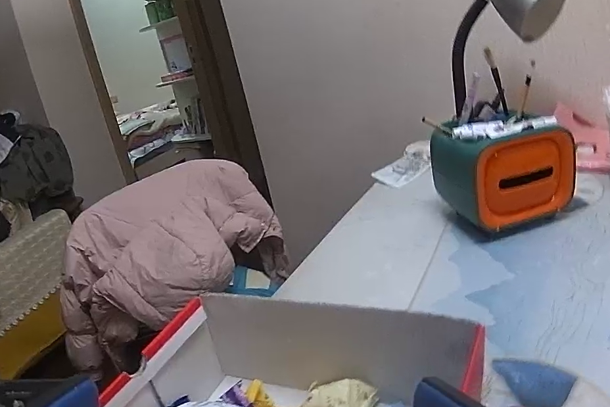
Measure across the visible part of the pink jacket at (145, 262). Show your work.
True span ~ 57.0 cm
Opposite edges: (62, 307), (264, 200)
Apparent span = sqrt((264 - 62)**2 + (307 - 200)**2) = 229 px
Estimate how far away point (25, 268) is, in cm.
171.4
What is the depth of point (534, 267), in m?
0.557
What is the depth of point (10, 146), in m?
1.796
